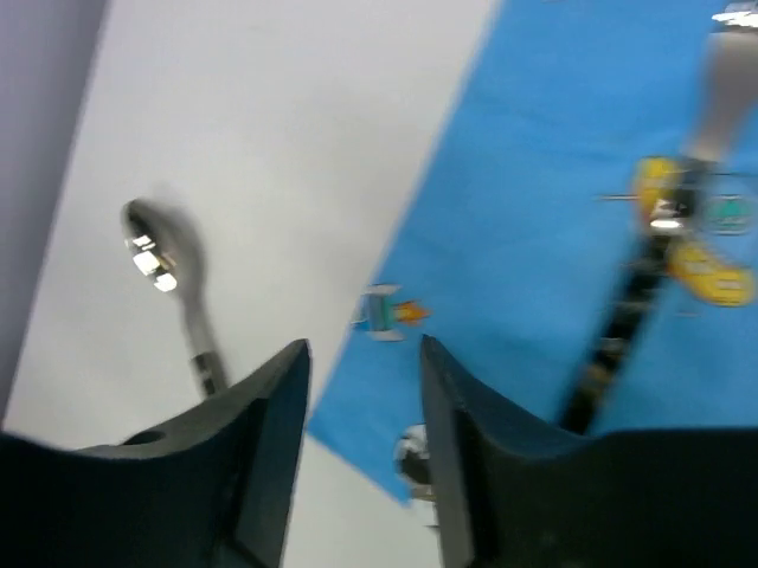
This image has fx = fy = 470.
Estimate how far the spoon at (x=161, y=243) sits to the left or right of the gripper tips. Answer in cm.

left 12

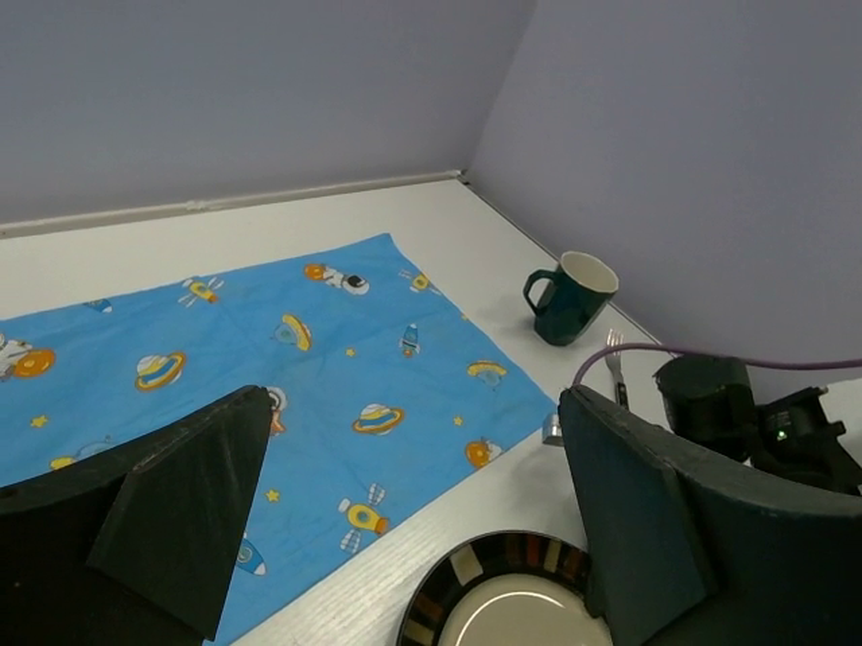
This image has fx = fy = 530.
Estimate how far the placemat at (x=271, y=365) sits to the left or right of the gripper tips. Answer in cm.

left 16

